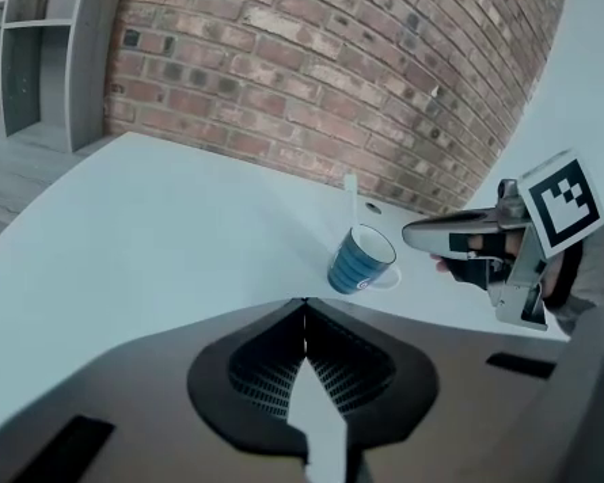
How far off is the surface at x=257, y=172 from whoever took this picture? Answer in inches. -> 19.2
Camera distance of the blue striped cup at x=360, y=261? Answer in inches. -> 10.3
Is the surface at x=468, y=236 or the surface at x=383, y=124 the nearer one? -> surface at x=468, y=236
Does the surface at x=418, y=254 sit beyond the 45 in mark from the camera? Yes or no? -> No.
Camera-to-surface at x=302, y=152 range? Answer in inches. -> 20.2
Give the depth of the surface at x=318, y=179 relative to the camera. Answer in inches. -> 23.0
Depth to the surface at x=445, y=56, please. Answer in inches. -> 13.8
